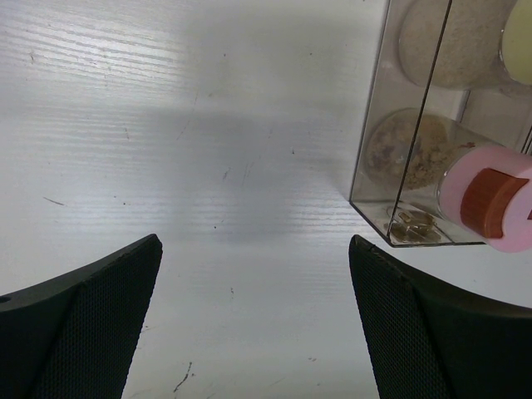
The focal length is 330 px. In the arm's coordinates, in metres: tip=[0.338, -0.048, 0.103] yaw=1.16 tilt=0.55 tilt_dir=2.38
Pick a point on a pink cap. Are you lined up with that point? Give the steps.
Pink cap: at (490, 199)
Spot straight below the gripper: (232, 180)
Error right in the image: about 0.106 m
Error up in the image: about 0.018 m, ignoring height (the point only appears below the landing spot because of the viewpoint)
Image right, in the arm's axes = (cos(yaw), sin(yaw)) = (cos(1.16), sin(1.16)) = (0.399, 0.917)
Image up, in the arm's axes = (-sin(yaw), cos(yaw)) = (-0.917, 0.399)
Move = error right * image right + error up * image up = 0.106 * (0.399, 0.917) + 0.018 * (-0.917, 0.399) = (0.026, 0.104) m
New position = tip + move = (0.338, -0.048) + (0.026, 0.104) = (0.364, 0.056) m
Distance to move = sqrt(0.026^2 + 0.104^2) = 0.107 m
Lined up (within 0.02 m)? 0.107 >= 0.02, so no
